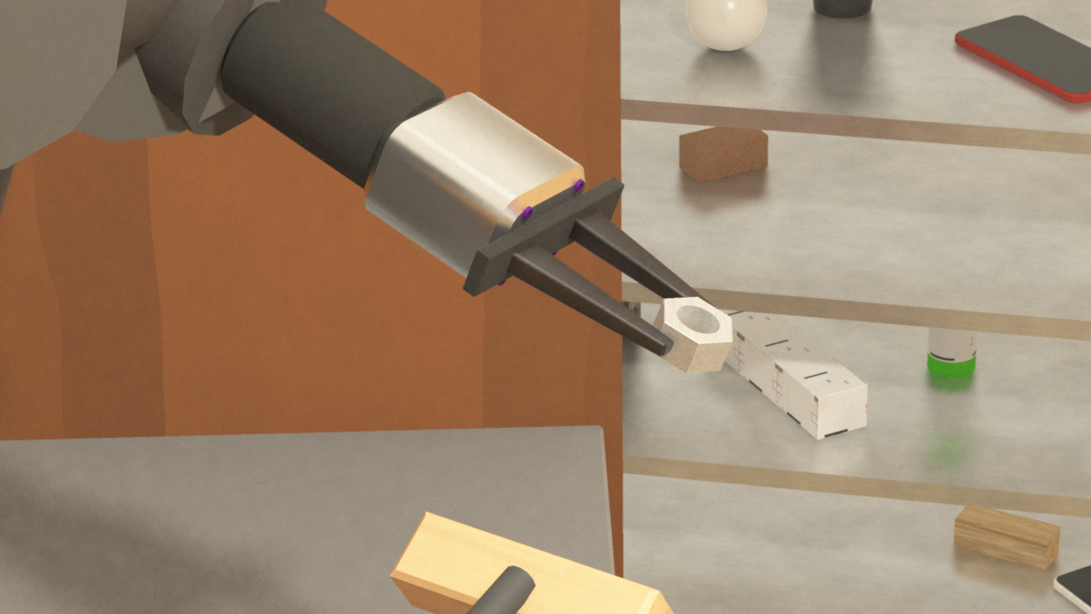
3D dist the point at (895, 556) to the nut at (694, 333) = 1.9 metres
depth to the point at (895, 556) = 3.1 metres
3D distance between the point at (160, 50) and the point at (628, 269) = 0.2 metres
